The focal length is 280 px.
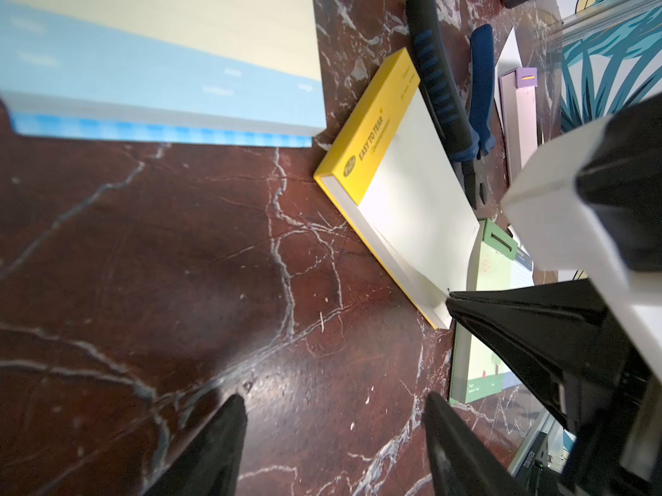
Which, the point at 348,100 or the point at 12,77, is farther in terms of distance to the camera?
the point at 348,100

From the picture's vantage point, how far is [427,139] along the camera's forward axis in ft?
0.571

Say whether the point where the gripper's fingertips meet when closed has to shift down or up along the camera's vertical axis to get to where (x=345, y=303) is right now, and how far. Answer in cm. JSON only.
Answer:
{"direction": "up", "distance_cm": 2.3}

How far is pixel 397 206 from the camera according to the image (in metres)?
0.154

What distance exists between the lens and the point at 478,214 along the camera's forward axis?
0.268 m

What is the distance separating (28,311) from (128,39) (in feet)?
0.225

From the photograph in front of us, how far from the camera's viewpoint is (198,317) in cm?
9.7

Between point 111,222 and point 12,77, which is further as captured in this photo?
point 111,222

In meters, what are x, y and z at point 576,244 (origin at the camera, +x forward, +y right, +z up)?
(0.069, 0.061, 0.001)

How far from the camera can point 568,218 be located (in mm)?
66

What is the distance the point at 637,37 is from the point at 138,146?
88.5cm

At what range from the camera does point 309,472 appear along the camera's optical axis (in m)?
0.131

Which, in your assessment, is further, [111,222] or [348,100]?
[348,100]

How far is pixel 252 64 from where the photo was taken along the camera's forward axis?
93 mm

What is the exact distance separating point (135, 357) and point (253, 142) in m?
0.079

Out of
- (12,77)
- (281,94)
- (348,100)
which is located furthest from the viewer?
(348,100)

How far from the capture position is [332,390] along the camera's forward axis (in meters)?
0.140

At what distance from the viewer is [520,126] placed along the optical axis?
31.0 cm

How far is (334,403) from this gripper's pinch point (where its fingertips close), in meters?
0.052

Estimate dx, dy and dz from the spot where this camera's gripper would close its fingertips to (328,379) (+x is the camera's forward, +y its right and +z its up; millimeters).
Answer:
(43, -2, -11)

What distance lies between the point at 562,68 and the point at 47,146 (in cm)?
89.7

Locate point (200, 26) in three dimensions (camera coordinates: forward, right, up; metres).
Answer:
(0.082, -0.038, 0.061)

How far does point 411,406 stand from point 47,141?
217 mm

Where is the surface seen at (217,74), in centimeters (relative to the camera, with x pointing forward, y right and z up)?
(8.5, -3.5, 5.0)

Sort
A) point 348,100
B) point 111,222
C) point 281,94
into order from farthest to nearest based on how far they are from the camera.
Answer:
point 348,100 → point 281,94 → point 111,222

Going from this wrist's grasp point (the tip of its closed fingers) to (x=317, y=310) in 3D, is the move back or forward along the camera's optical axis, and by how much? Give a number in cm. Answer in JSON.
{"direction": "forward", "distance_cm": 3.8}

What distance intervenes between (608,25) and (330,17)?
2.605 feet
